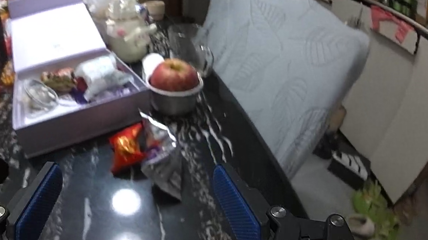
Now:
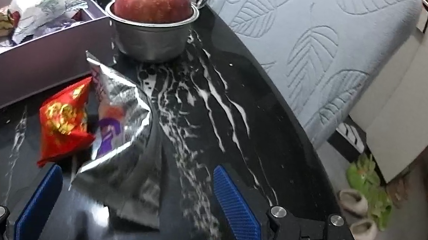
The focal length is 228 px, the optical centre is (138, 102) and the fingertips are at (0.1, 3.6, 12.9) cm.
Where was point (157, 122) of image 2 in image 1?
[179, 145]
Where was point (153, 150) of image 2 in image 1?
[177, 160]
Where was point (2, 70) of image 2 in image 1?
[78, 118]
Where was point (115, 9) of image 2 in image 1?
[152, 83]
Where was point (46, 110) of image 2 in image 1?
[117, 141]
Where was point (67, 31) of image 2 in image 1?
[123, 98]
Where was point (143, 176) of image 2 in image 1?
[172, 171]
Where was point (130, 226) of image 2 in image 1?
[165, 200]
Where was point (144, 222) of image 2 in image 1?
[173, 195]
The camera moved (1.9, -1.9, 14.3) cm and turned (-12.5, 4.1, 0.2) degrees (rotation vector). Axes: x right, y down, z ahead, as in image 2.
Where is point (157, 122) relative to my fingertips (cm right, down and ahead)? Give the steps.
Same point in image 1: (179, 145)
Lens distortion: too large to triangulate
Estimated depth ~ 13.2 cm
Right of the camera = (x - centre x) * depth / focal length = (157 - 138) * 13.2 / 228 = 1.1 cm
Down from the camera = (y - centre y) * depth / focal length = (122 - 102) * 13.2 / 228 = 1.2 cm
Offset = (right, down, depth) - fingertips = (1.1, 1.2, 13.2) - (0.1, 3.6, 12.9) = (1.0, -2.4, 0.3) cm
If I closed now, would that point be between the fingertips? no
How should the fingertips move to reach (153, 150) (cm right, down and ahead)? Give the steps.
Same point in image 1: (177, 160)
Lens distortion: small
Without the rotation = (177, 160) rotated by (12.5, -4.1, -0.2) degrees = (160, 109)
Disparity in y = 109 - 150 = -41 px
Pixels from centre = 109 - 102 = 7 px
Depth = (focal length * move down - pixels from centre * move ahead) / disparity = (228 * (-1.9) - 7 * 14.3) / (-41) = (-433.2 - 100.1) / (-41) = -533.3 / (-41) = 13.0 cm
Right of the camera = (x - centre x) * depth / focal length = (153 - 138) * 13.0 / 228 = 0.9 cm
Down from the camera = (y - centre y) * depth / focal length = (150 - 102) * 13.0 / 228 = 2.7 cm
Offset = (right, down, depth) - fingertips = (0.9, 2.7, 13.0) - (0.1, 3.6, 12.9) = (0.8, -0.9, 0.1) cm
If I closed now, would that point be between the fingertips? yes
